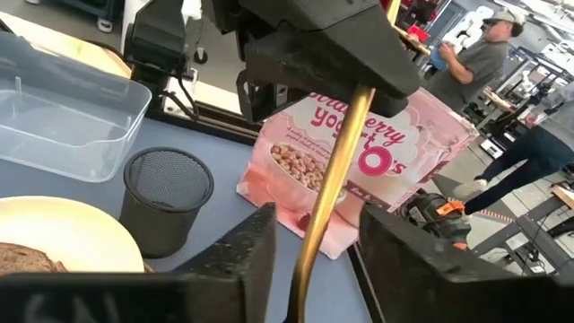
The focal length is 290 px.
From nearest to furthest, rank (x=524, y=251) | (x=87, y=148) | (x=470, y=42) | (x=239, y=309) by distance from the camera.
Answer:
(x=239, y=309) < (x=87, y=148) < (x=524, y=251) < (x=470, y=42)

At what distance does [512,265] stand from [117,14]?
11.900 feet

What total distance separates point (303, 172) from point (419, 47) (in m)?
3.596

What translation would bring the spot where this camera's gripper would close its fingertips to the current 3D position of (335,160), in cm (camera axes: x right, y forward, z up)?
(0.4, -1.9, 2.0)

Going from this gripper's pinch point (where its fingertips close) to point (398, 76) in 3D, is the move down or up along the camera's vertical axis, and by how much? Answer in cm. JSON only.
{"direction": "up", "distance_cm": 4.9}

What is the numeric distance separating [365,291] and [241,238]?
41.9 cm

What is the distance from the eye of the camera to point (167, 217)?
28.3cm

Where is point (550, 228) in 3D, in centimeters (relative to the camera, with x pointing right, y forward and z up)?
(190.5, 207.8, -46.8)

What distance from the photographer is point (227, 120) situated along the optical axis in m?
0.567

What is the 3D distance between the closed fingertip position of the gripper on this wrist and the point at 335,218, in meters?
0.325

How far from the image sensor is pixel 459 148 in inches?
12.40

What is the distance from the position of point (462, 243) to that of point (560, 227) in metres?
1.335

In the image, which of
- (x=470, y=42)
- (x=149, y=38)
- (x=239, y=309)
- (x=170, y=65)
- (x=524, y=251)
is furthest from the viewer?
(x=470, y=42)

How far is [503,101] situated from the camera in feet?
15.319

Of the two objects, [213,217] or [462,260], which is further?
[213,217]

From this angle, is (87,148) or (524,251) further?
(524,251)

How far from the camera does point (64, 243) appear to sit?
0.273 m

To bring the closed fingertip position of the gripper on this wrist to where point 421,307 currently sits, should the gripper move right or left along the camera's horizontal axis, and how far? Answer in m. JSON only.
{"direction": "right", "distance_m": 0.020}

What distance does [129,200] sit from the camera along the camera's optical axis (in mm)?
280

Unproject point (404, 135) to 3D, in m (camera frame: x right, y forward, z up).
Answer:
(0.132, 0.329, 0.032)

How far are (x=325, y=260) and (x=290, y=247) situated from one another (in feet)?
0.200

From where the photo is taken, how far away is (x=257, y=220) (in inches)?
3.45

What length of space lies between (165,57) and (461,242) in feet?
4.861

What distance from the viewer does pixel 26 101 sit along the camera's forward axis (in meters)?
0.396

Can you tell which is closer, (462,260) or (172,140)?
(462,260)

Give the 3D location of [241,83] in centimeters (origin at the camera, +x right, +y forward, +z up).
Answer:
(-2.9, 18.1, 5.0)

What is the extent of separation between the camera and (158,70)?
0.450 meters
